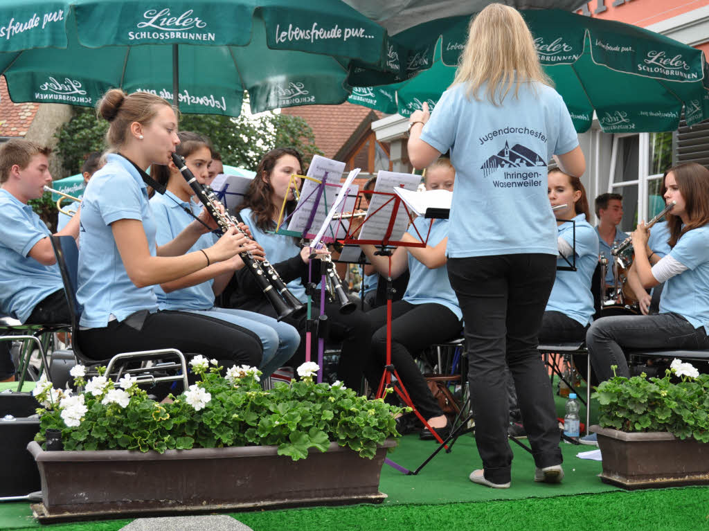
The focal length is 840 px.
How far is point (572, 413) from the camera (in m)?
4.789
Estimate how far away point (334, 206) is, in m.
3.920
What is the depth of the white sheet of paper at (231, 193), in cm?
502.7
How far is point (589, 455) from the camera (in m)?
4.133
